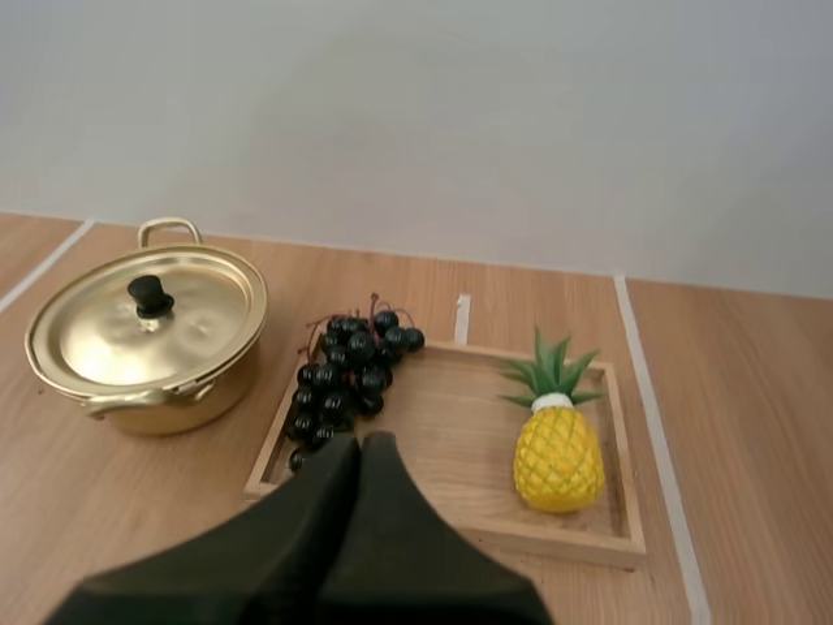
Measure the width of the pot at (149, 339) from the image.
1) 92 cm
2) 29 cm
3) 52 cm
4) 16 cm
4

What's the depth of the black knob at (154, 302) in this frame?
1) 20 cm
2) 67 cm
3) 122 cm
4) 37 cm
4

